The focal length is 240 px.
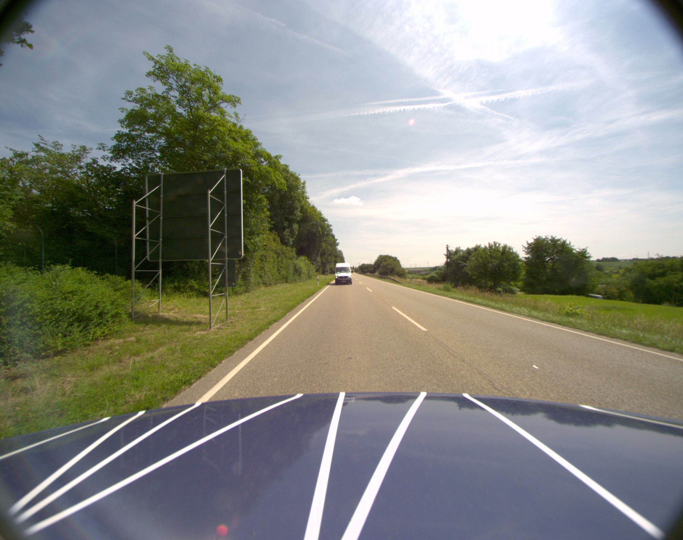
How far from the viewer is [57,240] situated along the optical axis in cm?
1143

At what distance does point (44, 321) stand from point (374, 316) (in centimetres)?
804

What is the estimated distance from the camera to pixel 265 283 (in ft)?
67.2

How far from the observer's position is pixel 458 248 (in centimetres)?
5368

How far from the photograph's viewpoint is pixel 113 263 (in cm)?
1195

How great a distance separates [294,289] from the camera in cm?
2179

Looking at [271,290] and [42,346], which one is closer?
[42,346]

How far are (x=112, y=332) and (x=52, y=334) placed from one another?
3.53 feet

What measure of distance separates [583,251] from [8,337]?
72943 millimetres

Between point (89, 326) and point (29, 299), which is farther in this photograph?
point (89, 326)

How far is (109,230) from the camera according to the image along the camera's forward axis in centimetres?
1045

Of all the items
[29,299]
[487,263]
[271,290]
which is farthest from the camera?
[487,263]

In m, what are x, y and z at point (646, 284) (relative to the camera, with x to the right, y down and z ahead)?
(66.64, 2.70, 52.63)

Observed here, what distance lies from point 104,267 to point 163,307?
5051mm

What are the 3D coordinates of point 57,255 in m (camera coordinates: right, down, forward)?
(-11.53, -0.70, 9.68)

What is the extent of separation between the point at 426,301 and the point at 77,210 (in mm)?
16453

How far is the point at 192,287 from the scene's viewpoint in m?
11.5

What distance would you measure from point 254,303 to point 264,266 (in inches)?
313

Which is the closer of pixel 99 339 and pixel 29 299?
pixel 29 299

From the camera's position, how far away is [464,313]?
9.97 m

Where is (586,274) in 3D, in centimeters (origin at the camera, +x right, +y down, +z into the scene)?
(4886, 26, 4817)

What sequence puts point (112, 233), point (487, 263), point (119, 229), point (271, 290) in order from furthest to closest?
point (487, 263)
point (271, 290)
point (119, 229)
point (112, 233)

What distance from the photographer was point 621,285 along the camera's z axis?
55.5m
